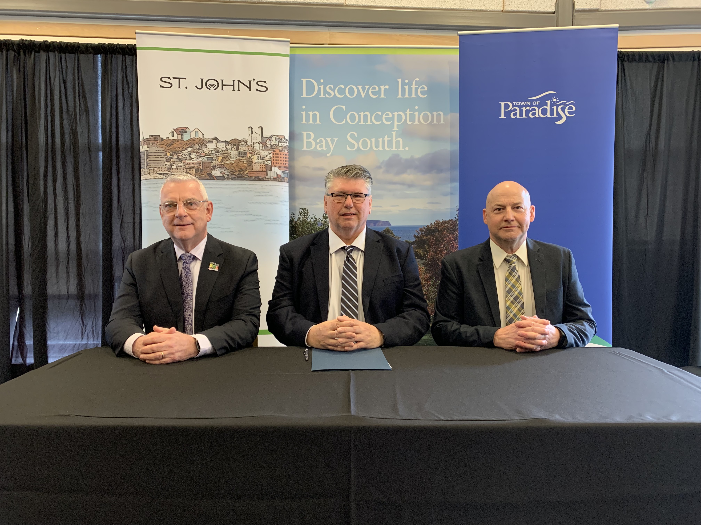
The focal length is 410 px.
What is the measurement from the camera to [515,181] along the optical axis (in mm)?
2822

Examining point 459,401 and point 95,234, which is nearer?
point 459,401

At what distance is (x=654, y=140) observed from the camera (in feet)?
10.9

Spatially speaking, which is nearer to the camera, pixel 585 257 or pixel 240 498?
pixel 240 498

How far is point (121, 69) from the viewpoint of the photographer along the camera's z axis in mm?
3170

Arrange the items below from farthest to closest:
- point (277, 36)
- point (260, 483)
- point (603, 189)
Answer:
1. point (277, 36)
2. point (603, 189)
3. point (260, 483)

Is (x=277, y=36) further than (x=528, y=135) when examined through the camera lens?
Yes

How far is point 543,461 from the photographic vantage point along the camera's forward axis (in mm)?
902

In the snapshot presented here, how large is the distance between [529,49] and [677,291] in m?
2.29

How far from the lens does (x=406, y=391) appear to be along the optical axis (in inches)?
42.9

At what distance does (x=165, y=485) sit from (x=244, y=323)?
0.83m

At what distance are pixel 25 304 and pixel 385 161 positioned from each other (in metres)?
3.06

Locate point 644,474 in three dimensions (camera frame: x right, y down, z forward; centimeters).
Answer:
(66, 47, 91)

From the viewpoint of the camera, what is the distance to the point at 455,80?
3305 millimetres

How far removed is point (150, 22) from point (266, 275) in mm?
2227

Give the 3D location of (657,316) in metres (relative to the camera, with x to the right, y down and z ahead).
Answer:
(2.52, 0.44, 3.34)

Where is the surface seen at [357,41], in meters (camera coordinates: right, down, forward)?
(0.06, -1.85, 3.41)

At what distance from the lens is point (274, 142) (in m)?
3.05

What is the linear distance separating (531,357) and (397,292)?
0.73 meters

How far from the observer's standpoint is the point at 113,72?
3.17 metres

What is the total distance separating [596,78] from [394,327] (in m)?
2.34

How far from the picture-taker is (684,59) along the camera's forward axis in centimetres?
328

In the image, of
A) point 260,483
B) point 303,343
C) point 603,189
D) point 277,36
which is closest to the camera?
point 260,483
